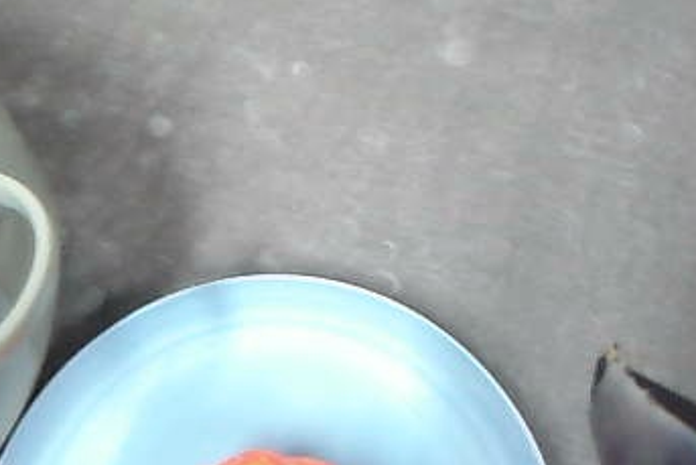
How far is the plate near [423, 392] laterally from where the fingertips are?
a. left 5.6 cm b. right 5.6 cm
b
how far till the fingertips are even with the plate near [423, 392]
a. 10.2 cm b. 18.3 cm
b
From the wrist camera's point of view, how high or low is the plate near [423, 392] relative to the gripper's aim?
a. down 12.0 cm b. up 12.0 cm
a
